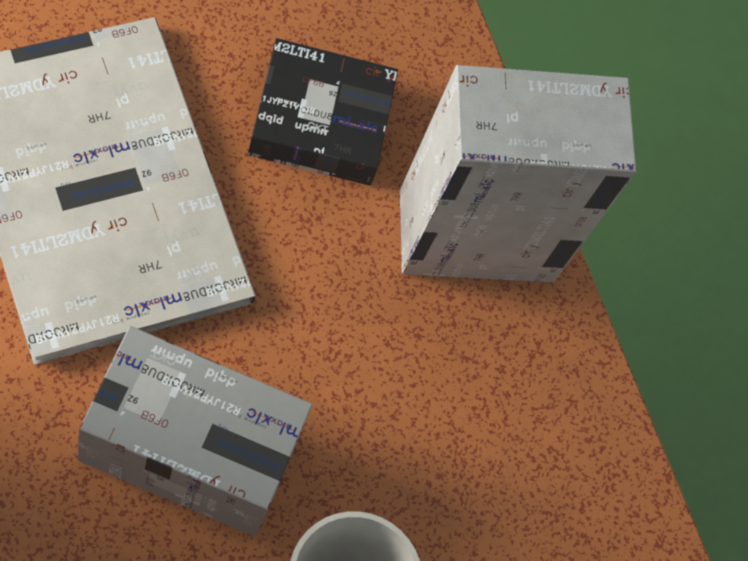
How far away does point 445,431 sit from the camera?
40.73 inches

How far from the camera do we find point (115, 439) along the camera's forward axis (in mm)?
925

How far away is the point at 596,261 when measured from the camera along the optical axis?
2003 mm

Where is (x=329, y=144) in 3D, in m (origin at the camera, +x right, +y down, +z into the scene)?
(-0.029, -0.089, 1.064)

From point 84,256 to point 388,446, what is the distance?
0.225 metres

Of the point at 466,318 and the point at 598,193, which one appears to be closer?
the point at 598,193

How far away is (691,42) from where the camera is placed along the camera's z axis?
2.149 m

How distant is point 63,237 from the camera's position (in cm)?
102.3

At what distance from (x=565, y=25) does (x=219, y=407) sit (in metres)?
1.293

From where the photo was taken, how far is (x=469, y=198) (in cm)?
96.1

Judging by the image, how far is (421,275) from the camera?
107.1 cm

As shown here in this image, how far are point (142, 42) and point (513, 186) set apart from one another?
291 mm

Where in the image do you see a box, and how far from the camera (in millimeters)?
(323, 112), 1073 millimeters

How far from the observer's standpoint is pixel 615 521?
3.386 ft

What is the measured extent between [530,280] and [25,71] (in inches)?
14.09

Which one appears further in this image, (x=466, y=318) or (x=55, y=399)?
(x=466, y=318)

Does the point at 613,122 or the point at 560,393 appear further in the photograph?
the point at 560,393

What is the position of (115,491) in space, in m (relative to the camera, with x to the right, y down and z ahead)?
(-0.156, 0.127, 0.983)
